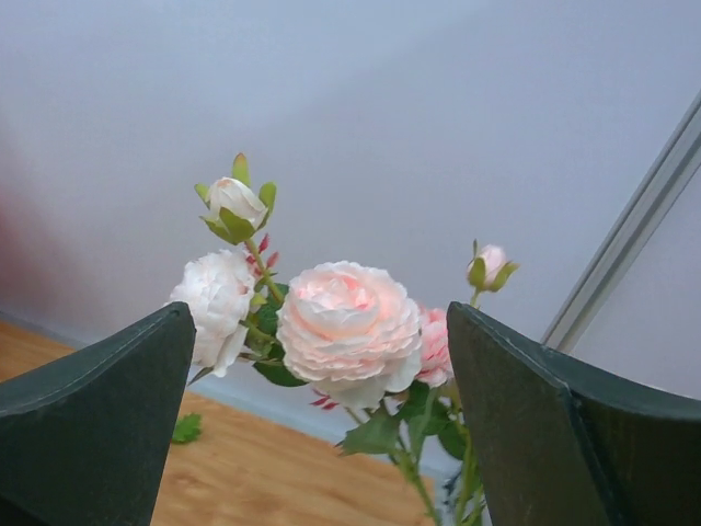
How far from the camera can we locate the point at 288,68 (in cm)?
56.0

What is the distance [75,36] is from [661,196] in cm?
73.3

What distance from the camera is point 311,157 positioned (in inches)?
23.69

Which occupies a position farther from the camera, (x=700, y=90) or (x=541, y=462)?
(x=700, y=90)

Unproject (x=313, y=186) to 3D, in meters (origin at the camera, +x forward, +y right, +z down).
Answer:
(0.618, -0.049, -0.100)

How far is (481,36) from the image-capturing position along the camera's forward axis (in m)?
0.519

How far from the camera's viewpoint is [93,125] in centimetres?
61.9

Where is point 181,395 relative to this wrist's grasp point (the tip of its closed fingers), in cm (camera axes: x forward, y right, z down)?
(-1.4, -3.5, 2.1)

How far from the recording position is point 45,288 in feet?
2.447

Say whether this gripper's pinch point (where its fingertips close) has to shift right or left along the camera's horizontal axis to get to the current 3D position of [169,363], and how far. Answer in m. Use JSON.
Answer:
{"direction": "left", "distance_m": 0.035}

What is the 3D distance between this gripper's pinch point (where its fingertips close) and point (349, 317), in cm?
8.0

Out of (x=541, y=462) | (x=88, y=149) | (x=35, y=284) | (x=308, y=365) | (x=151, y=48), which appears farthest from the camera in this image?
(x=35, y=284)

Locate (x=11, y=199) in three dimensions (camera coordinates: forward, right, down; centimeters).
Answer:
(68.4, -51.9, -9.6)

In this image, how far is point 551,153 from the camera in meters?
0.563

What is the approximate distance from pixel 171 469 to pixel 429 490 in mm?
399

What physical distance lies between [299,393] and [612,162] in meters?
0.549

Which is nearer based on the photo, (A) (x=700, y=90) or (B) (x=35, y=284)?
(A) (x=700, y=90)

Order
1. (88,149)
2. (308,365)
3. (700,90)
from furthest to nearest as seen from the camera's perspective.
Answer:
(88,149)
(700,90)
(308,365)

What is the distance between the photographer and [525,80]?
532 mm

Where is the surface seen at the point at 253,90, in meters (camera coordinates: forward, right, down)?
(0.576, -0.121, -0.215)

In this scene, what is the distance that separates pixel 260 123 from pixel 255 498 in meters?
0.503

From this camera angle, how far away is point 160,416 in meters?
0.118

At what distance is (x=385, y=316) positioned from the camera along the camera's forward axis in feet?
0.752

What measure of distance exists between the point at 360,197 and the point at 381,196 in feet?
0.089

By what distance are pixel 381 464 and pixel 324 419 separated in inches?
4.53

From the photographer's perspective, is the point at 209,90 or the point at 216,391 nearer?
the point at 209,90

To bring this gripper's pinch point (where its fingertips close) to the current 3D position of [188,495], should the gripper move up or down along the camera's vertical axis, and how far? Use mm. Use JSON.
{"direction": "down", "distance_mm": 291}
